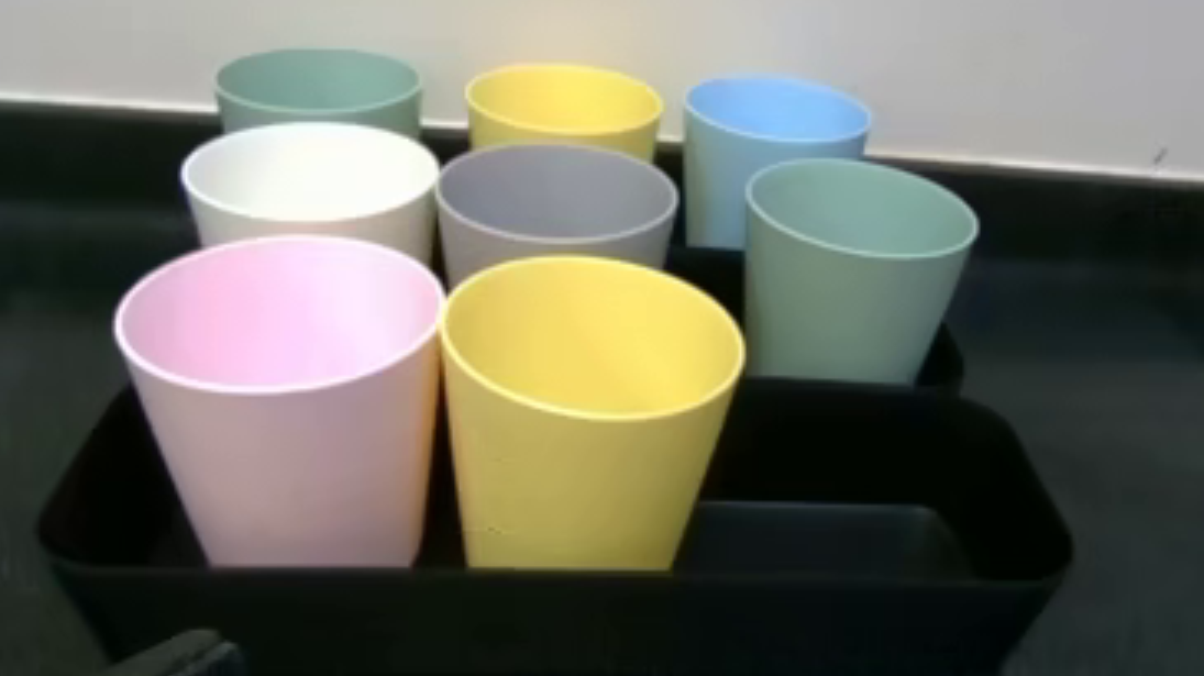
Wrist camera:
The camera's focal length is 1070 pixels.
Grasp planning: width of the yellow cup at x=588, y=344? 6.6 cm
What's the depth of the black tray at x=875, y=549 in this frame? 34.8 cm
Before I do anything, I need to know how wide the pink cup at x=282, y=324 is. 6.5 cm
